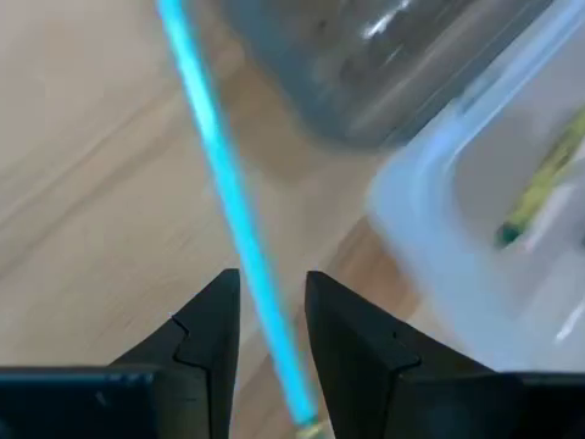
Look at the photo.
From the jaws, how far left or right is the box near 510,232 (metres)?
0.109 metres right, roughly.
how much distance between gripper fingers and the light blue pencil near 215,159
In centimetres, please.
roughly 4.9 centimetres
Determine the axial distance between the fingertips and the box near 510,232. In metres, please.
About 0.067 metres, forward only.
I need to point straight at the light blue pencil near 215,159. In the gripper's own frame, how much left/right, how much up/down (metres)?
Move 0.019 metres left and 0.031 metres up.
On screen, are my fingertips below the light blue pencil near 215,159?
Yes.
